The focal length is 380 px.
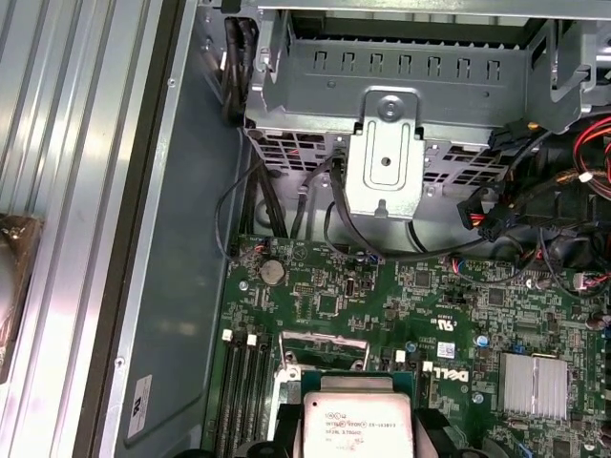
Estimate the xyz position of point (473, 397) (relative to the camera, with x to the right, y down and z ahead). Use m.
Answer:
(0.133, 0.128, 0.295)

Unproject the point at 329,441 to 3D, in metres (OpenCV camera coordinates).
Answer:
(0.010, 0.083, 0.151)

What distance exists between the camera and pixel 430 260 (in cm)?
30.8

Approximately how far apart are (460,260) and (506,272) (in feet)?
0.12

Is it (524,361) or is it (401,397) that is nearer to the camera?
(401,397)

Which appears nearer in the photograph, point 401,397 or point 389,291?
point 401,397

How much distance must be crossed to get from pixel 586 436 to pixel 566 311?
0.309ft

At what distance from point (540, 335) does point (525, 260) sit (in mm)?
61

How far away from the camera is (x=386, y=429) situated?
0.15 metres

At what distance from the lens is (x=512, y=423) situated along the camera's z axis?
291 mm

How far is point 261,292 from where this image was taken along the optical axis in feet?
1.02

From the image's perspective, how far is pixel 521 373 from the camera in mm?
290

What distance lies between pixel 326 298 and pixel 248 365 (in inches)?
3.30

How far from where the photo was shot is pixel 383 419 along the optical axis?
149 millimetres

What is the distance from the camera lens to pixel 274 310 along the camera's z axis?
31.1 cm

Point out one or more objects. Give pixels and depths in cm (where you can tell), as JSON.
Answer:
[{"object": "cpu cover", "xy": [325, 338], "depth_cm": 30.4}, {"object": "silver drive cage", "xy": [387, 162]}]

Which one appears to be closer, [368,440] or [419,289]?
[368,440]

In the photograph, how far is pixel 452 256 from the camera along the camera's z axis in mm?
307
